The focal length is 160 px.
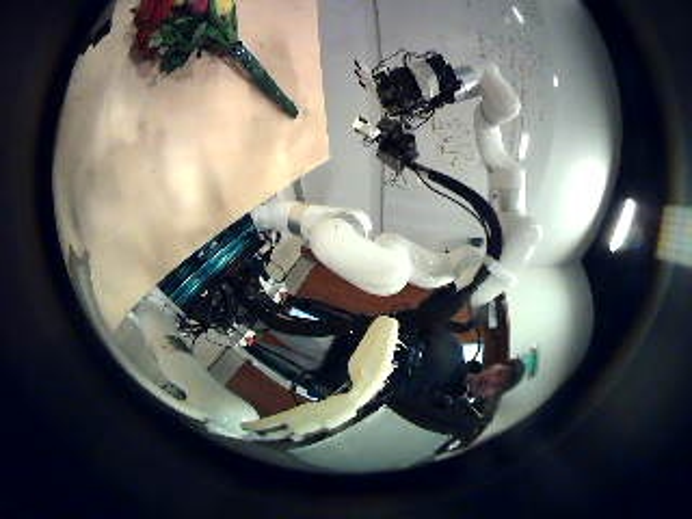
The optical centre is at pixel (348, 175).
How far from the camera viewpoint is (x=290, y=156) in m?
0.48

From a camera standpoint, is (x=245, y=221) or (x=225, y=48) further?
(x=245, y=221)

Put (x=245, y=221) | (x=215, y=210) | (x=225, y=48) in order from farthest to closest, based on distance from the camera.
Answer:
(x=245, y=221)
(x=215, y=210)
(x=225, y=48)

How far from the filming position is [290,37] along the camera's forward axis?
0.39 metres

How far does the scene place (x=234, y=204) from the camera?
336mm

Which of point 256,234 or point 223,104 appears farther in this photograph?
point 256,234

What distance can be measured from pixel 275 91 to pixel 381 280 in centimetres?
45.2

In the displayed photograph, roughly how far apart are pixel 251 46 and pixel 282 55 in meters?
0.10

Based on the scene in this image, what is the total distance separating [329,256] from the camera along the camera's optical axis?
0.25 meters

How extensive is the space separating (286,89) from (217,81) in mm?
200

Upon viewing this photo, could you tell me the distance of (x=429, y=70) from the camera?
0.732ft

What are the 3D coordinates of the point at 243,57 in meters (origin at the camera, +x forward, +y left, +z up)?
(0.242, 0.208, 0.233)

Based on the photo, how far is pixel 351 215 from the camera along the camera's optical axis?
33.4cm

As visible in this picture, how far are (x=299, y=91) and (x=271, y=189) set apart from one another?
1.017 ft

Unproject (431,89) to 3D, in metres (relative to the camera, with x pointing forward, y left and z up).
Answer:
(0.222, -0.130, 0.134)

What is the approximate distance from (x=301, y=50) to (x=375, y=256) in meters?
0.60

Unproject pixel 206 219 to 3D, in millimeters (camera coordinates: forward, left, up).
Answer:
(271, 301, -94)

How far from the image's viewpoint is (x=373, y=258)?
238 mm

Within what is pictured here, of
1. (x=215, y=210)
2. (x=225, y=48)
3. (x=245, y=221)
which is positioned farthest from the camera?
(x=245, y=221)

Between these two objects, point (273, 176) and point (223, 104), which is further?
point (273, 176)

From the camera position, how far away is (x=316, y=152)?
59.0cm

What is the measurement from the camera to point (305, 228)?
1.177 feet

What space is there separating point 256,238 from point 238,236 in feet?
0.19
